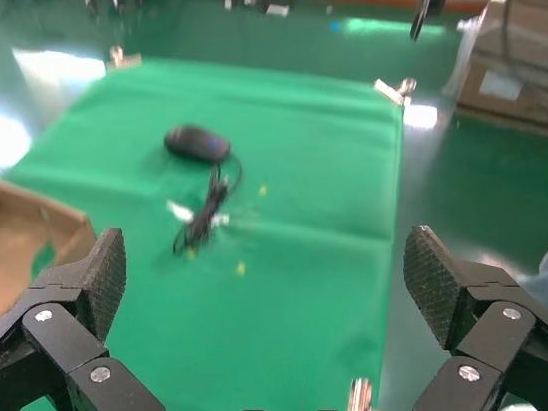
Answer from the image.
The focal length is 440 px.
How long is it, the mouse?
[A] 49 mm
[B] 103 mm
B
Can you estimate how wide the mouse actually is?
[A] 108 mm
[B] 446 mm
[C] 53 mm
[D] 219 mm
C
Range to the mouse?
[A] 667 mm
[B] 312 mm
A
